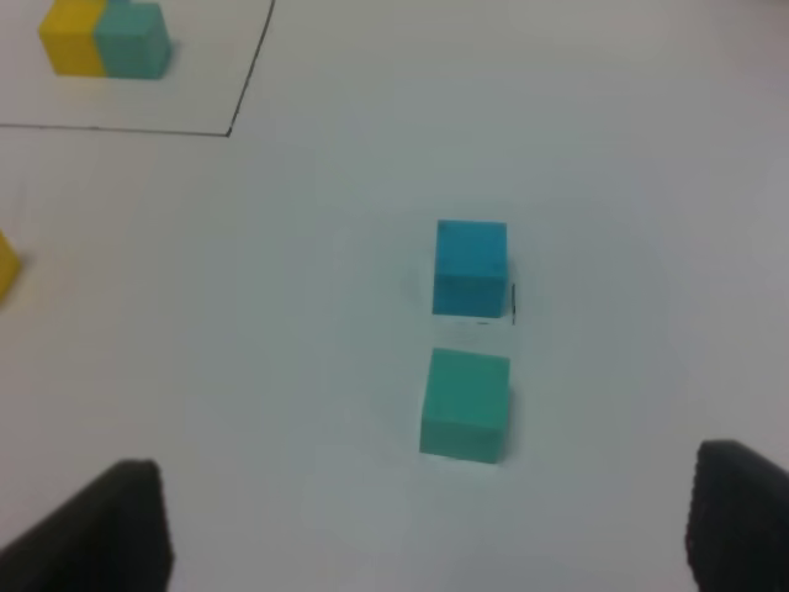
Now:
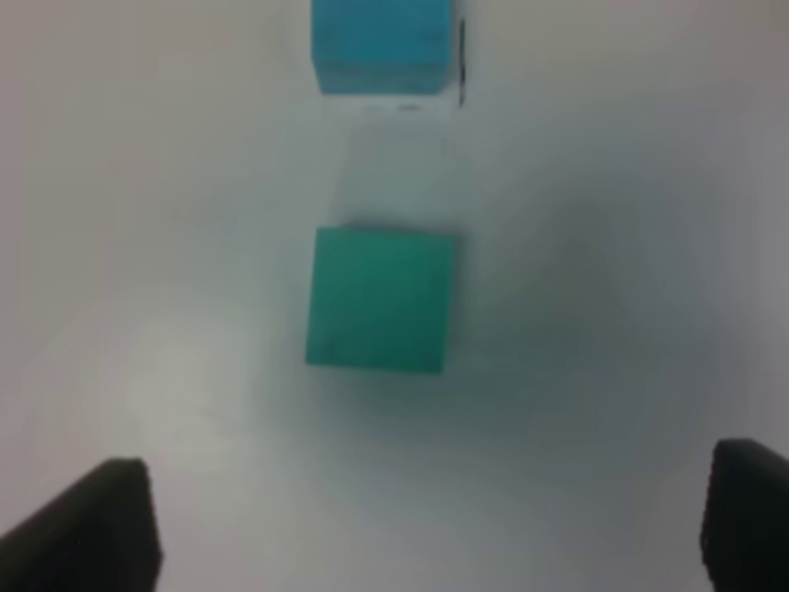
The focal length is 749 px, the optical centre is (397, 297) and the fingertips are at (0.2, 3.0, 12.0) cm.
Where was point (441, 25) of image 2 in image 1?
[503, 264]
